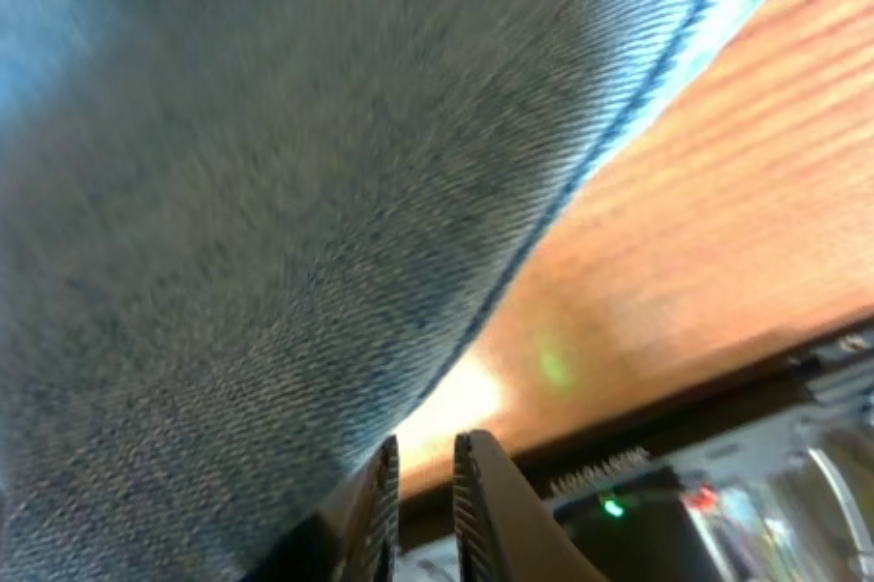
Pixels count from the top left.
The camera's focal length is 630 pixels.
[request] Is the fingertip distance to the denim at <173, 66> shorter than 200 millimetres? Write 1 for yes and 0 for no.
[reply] 1
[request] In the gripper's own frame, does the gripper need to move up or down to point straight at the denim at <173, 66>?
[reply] up
